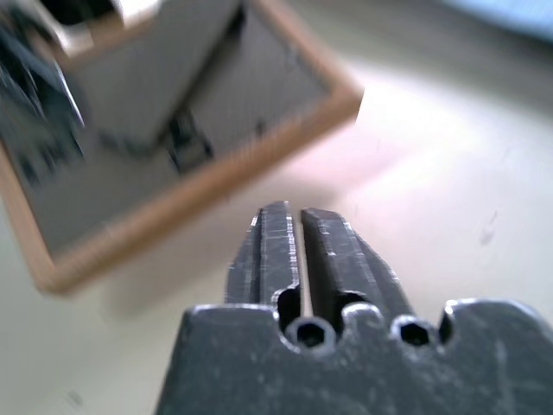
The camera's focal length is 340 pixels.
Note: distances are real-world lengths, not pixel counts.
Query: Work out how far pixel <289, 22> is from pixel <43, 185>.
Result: 136 millimeters
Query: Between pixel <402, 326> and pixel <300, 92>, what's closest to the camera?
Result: pixel <402, 326>
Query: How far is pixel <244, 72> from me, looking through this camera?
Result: 158 millimeters
